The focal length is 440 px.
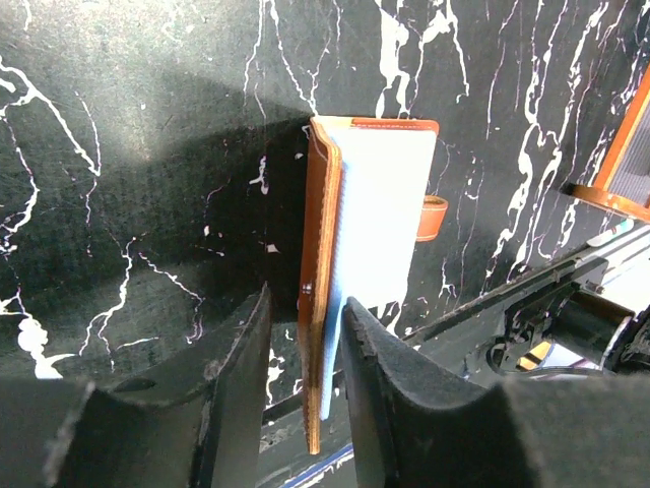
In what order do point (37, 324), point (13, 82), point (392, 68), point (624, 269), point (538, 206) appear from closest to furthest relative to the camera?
point (13, 82) → point (37, 324) → point (392, 68) → point (538, 206) → point (624, 269)

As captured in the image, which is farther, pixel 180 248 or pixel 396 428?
pixel 180 248

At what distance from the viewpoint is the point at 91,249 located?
0.148m

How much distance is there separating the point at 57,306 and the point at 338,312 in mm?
98

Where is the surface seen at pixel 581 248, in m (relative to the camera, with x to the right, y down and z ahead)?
(0.263, 0.005, 0.457)

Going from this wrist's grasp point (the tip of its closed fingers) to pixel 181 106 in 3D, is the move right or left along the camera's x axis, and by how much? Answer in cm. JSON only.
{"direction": "left", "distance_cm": 4.2}

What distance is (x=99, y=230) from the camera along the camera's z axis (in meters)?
0.147

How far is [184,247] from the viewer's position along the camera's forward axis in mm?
170

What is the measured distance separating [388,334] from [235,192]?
3.82 inches

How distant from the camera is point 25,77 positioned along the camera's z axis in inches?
4.69

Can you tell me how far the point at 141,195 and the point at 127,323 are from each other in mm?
52

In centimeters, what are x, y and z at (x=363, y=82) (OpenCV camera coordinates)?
(1.7, -7.1, 19.6)

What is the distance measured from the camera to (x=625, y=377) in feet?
0.115

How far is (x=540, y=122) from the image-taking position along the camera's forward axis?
306mm

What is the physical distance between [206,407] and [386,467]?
1.23 inches

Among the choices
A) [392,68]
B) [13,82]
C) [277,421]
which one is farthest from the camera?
[277,421]

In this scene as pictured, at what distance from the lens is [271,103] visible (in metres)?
0.171

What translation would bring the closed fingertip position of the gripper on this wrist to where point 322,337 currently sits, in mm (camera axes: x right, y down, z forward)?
(7, 14, 10)

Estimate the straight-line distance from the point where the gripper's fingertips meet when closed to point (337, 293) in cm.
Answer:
1.3

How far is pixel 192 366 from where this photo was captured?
0.273 feet

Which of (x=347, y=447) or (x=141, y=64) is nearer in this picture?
(x=141, y=64)

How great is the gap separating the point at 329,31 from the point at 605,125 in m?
0.311

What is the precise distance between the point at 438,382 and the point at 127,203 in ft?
0.398

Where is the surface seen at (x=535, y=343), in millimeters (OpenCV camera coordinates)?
(209, 98, 439)

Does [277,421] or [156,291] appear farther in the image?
[277,421]

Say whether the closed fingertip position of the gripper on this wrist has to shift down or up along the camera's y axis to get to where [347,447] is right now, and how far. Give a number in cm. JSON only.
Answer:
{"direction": "down", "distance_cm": 12.6}

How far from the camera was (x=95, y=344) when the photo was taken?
16.2 cm
